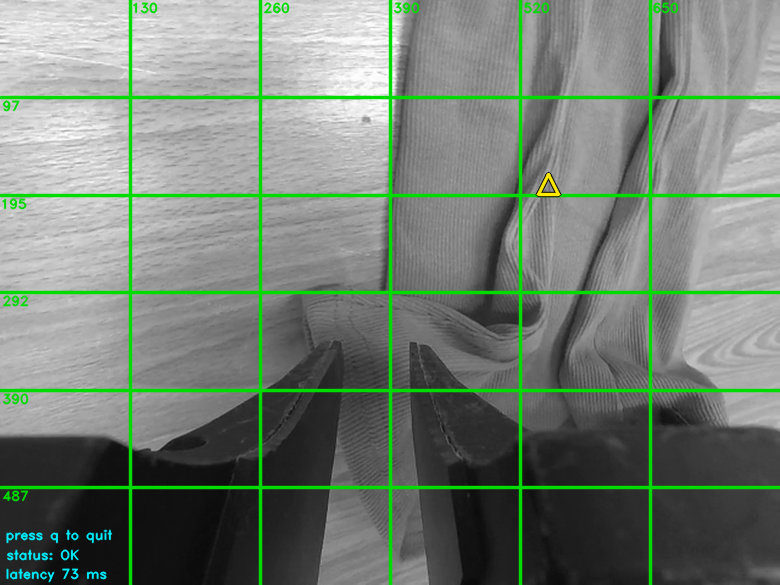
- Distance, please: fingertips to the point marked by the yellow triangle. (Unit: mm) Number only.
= 100
